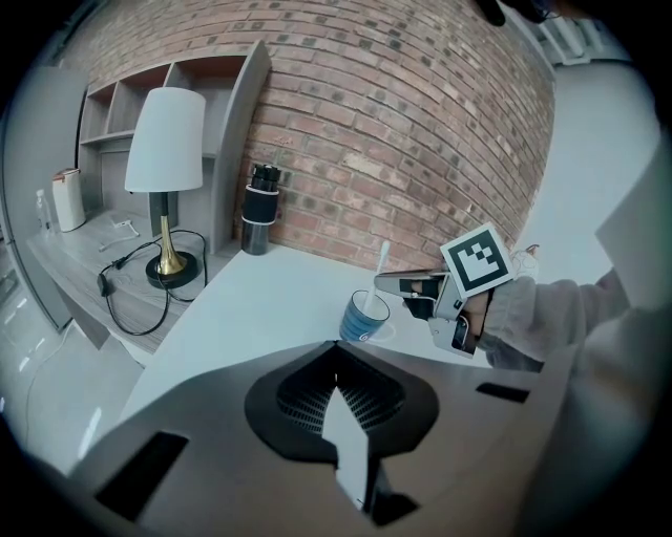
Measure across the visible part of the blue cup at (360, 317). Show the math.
Real span ≈ 6.3 cm
Edges: (345, 310), (379, 327)
Span in pixels = sqrt((379 - 345)^2 + (327 - 310)^2) = 38 px
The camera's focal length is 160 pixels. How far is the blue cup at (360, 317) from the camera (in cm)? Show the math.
Distance = focal length * real span / span in pixels = 160 * 6.3 / 38 = 26.5 cm
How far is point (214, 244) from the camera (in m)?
0.39
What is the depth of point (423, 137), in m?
0.39
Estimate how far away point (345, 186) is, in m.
0.46
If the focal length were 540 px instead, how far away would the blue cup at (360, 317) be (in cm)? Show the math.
Distance = focal length * real span / span in pixels = 540 * 6.3 / 38 = 89.5 cm
